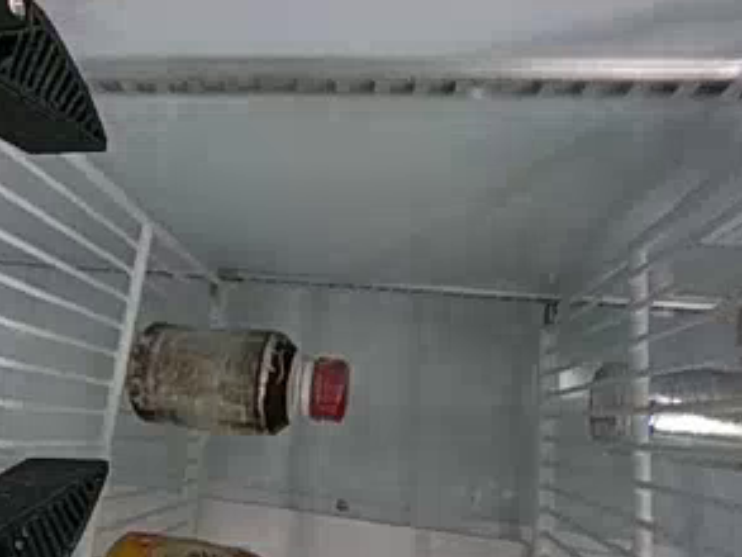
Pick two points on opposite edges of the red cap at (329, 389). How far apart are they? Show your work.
Real size ≈ 3.4 cm
Edges: (327, 418), (333, 360)
Apparent size = √((333 - 327)² + (418 - 360)²) = 58 px
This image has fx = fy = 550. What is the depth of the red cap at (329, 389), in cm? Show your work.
Depth = focal length · real size / apparent size = 550 · 3.4 / 58 = 32.2 cm
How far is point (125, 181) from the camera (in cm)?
30.4
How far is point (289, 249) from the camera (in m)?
0.399
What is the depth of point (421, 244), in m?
0.357
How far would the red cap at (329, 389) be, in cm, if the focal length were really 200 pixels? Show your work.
Depth = focal length · real size / apparent size = 200 · 3.4 / 58 = 11.7 cm
